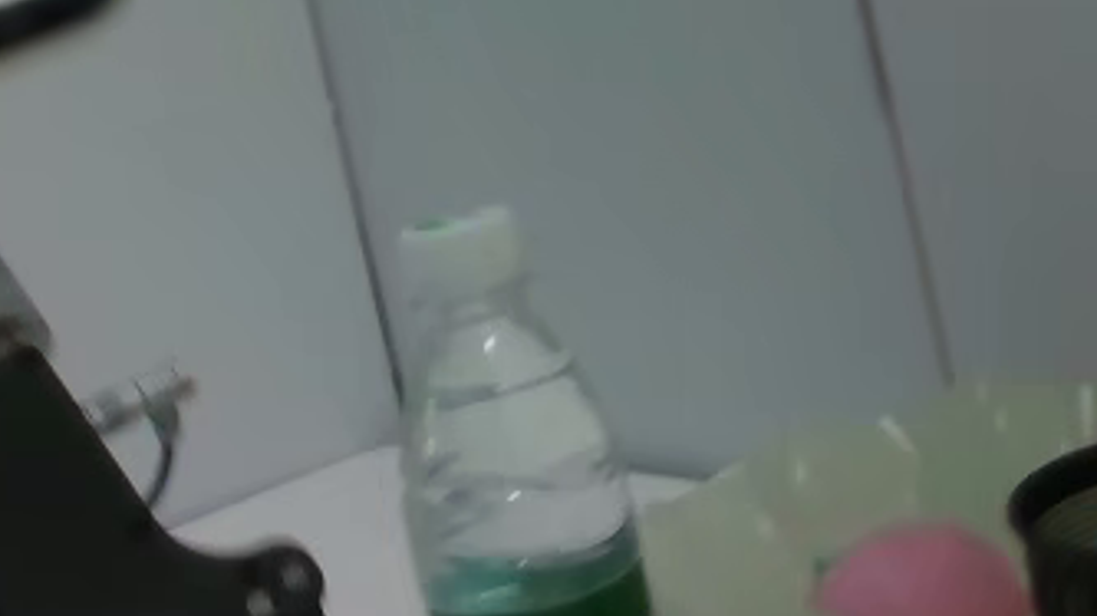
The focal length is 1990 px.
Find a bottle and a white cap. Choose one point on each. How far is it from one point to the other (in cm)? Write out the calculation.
Bottle: at (518, 505), depth ~ 50.4 cm
White cap: at (452, 258), depth ~ 51.3 cm
Offset across the image ~ 6.3 cm
Depth offset = 51.3 - 50.4 = 0.9 cm
Distance = sqrt(offset across the image**2 + depth offset**2) = sqrt(6.3**2 + 0.9**2) = 6.4 cm
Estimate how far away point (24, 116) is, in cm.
95.9
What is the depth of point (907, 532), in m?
0.567
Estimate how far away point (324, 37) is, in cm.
104.8
